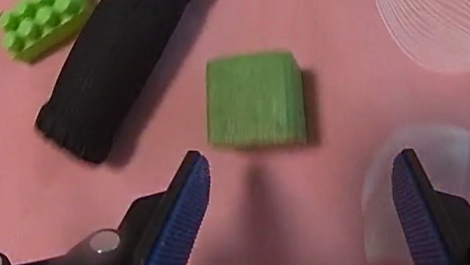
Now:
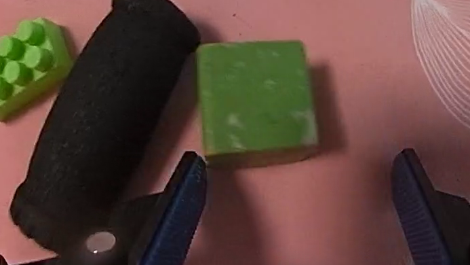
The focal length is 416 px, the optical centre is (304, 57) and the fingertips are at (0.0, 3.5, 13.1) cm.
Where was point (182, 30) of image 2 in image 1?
out of view
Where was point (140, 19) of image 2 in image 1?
out of view
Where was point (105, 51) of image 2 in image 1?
[121, 0]
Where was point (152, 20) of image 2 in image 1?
out of view
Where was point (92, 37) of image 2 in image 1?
out of view
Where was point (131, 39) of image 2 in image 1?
out of view
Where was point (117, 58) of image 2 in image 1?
[131, 4]
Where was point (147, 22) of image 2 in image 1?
out of view
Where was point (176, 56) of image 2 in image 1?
[181, 0]
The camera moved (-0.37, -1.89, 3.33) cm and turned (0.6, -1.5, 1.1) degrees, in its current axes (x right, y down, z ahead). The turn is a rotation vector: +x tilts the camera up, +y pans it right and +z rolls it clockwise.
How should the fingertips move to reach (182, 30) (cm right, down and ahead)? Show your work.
In image 1: out of view, so can't triangulate
Depth ≈ 12.2 cm
Right of the camera = (x − centre x) × depth / focal length = (182 − 304) × 12.2 / 416 = -3.6 cm
Down from the camera = (y − centre y) × depth / focal length = (30 − 57) × 12.2 / 416 = -0.8 cm
From the fingertips = (right, down, depth) − fingertips = (-3.6, -0.8, 12.2) − (0.0, 3.5, 13.1) = (-3.6, -4.3, -0.9) cm
Between the fingers? no
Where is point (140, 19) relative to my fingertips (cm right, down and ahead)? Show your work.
In image 1: out of view, so can't triangulate
Depth ≈ 11.7 cm
Right of the camera ≈ -4.9 cm
Down from the camera ≈ -1.1 cm
From the fingertips = (right, down, depth) − fingertips = (-4.9, -1.1, 11.7) − (0.0, 3.5, 13.1) = (-4.9, -4.6, -1.4) cm
Between the fingers? no
